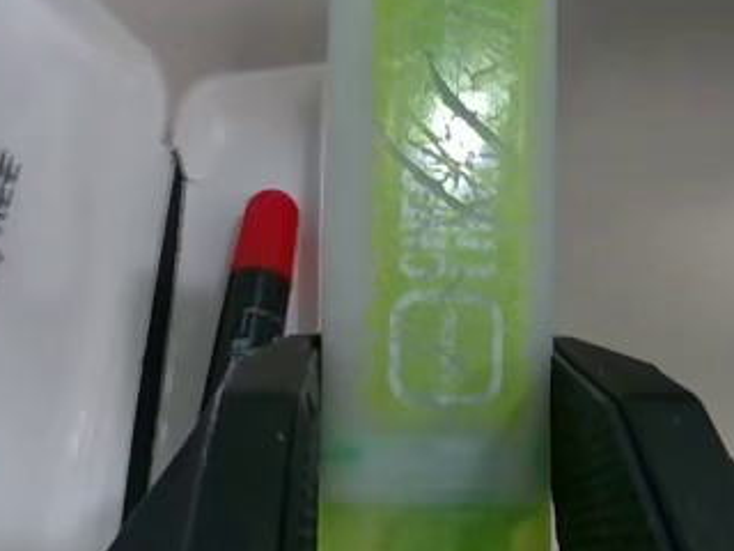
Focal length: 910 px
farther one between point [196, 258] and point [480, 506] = Point [196, 258].
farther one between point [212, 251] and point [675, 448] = Point [212, 251].
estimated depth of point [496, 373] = 9 cm.
